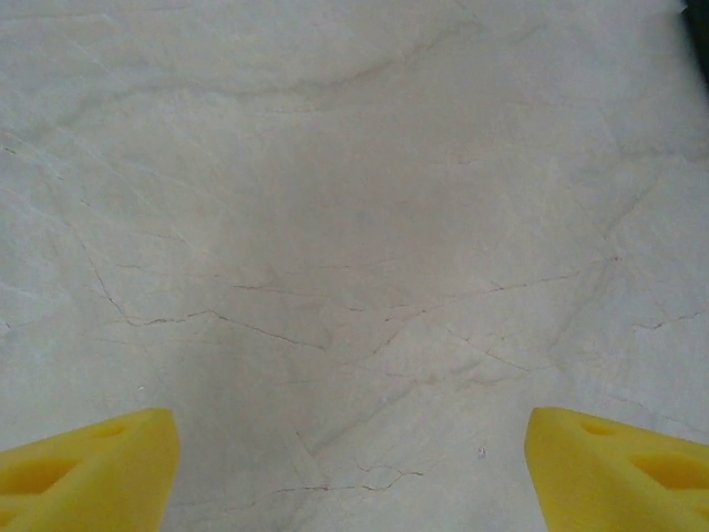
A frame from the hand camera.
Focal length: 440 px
The camera sees the spot at pixel (444, 191) at a depth of twenty-six centimetres.
The depth of the spot at pixel (258, 140) is twenty-three centimetres.
The distance from the spot at pixel (258, 140) to the spot at pixel (411, 266) is eleven centimetres.
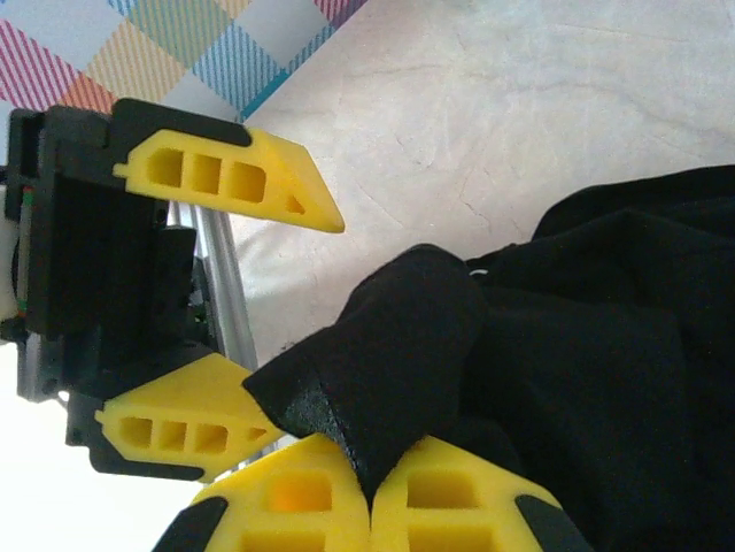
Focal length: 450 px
The camera sees the spot at pixel (396, 99) at a depth of forty-three centimetres.
The depth of the spot at pixel (254, 145) is thirteen centimetres.
The distance from the spot at pixel (396, 99) to the spot at pixel (269, 185) is thirty-four centimetres.
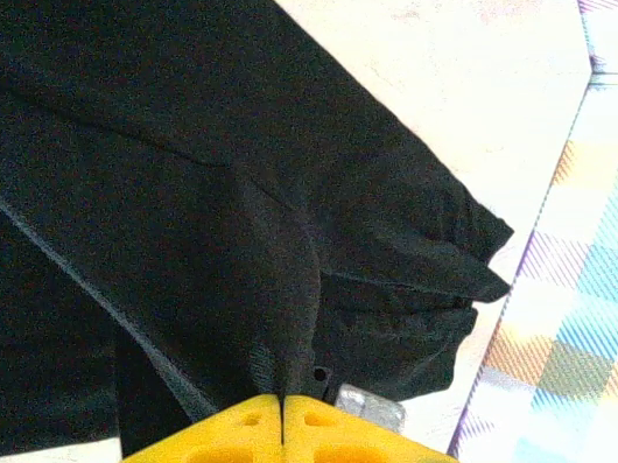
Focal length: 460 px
The camera sees the spot at pixel (74, 287) at a depth of twenty-two centimetres.
The depth of the spot at pixel (446, 145) is forty-nine centimetres.
The distance from the spot at pixel (345, 336) to the spot at pixel (415, 439) is thirty-three centimetres.
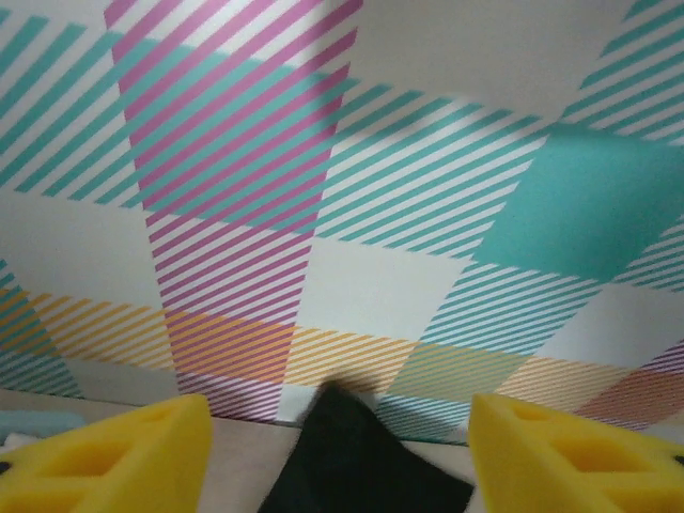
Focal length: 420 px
The camera sees the spot at pixel (192, 467) at a depth of eight centimetres.
The depth of the spot at pixel (603, 170) is eighteen centimetres.
The distance from the spot at pixel (192, 467) to the spot at pixel (605, 44) is eighteen centimetres.
